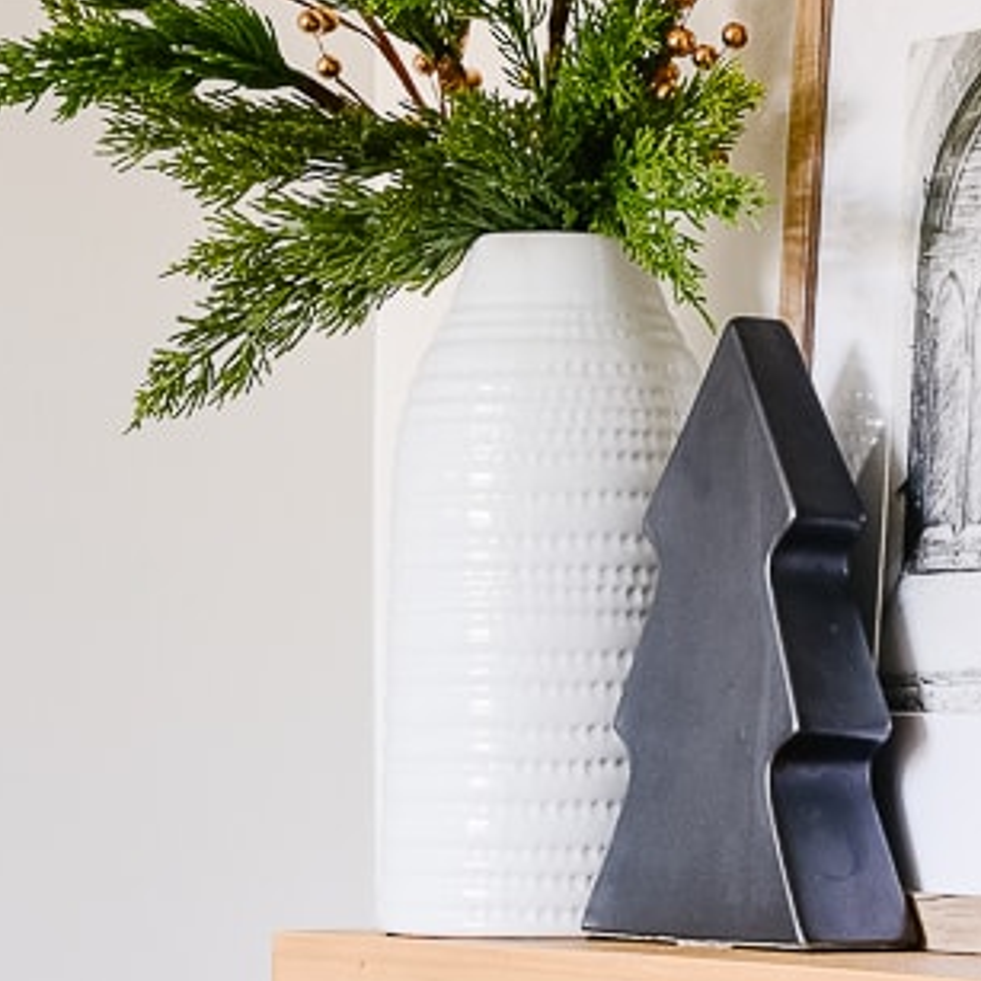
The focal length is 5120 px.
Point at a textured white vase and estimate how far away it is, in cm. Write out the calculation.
Position in the image: (522, 579)
Opposite edges: (471, 931), (570, 234)
Apparent span = sqrt((570 - 471)^2 + (931 - 234)^2) = 704 px
True span: about 26.1 cm
Distance = focal length * true span / apparent span = 5120 * 26.1 / 704 = 189.8 cm
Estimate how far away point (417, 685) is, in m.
1.91
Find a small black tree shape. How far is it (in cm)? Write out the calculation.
Position in the image: (755, 682)
Opposite edges: (749, 941), (755, 321)
Apparent span = sqrt((755 - 749)^2 + (941 - 321)^2) = 620 px
True span: about 21.9 cm
Distance = focal length * true span / apparent span = 5120 * 21.9 / 620 = 180.9 cm
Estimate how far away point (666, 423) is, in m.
1.92
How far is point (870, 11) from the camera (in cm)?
193.4
